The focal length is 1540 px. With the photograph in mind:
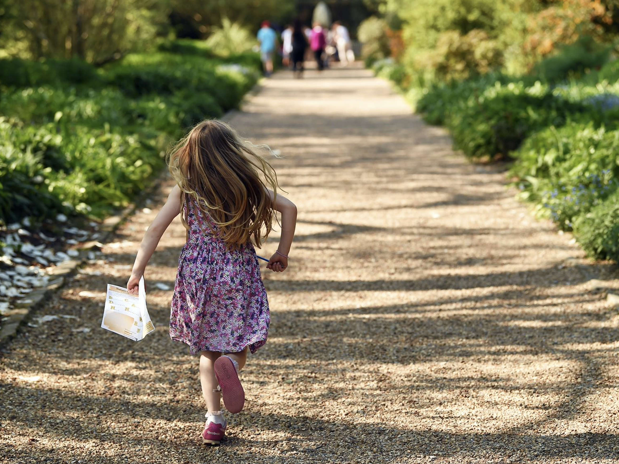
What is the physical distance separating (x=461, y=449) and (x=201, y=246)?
1.37 metres

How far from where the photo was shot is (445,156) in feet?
67.8

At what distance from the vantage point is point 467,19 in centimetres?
3843

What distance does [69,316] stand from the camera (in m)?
9.66

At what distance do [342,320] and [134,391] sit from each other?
7.57ft

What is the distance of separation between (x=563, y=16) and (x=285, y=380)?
24775 millimetres

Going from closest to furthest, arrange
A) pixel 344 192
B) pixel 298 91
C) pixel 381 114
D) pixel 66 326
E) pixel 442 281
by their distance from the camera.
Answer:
1. pixel 66 326
2. pixel 442 281
3. pixel 344 192
4. pixel 381 114
5. pixel 298 91

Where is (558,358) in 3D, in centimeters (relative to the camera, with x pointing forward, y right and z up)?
(833, 135, -68)

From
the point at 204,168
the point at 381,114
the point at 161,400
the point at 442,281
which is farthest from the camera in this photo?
the point at 381,114

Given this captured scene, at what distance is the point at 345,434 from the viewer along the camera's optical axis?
6780 mm

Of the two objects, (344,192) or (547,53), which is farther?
(547,53)

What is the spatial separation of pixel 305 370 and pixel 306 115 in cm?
2130

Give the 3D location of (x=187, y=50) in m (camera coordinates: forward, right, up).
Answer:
(57.71, -4.58, 6.79)

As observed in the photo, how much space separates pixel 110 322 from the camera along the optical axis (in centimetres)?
634

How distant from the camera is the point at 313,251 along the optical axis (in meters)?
12.7

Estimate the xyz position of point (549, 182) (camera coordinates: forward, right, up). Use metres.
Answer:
(14.51, 2.27, 0.46)

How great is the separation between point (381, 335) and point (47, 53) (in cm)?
2542

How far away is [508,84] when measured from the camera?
81.4ft

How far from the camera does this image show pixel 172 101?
24728 millimetres

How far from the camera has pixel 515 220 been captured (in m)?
14.2

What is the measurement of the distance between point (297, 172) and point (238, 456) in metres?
12.5

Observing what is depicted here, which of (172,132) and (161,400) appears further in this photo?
(172,132)

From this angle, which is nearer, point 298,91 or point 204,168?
point 204,168
